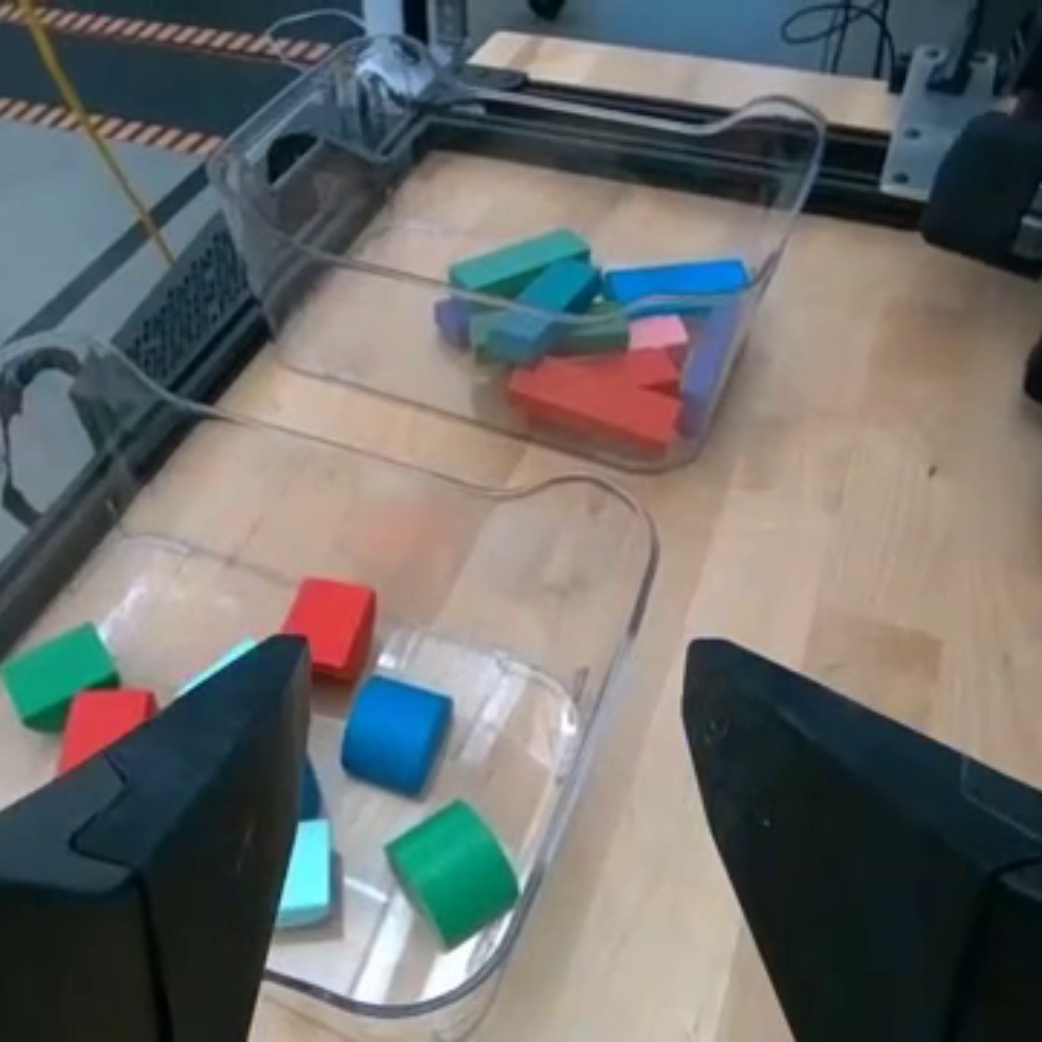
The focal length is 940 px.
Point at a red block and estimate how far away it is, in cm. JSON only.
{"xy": [337, 606], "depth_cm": 36.0}
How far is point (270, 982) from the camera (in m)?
0.296
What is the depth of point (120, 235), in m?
2.132
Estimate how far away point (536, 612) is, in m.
0.382
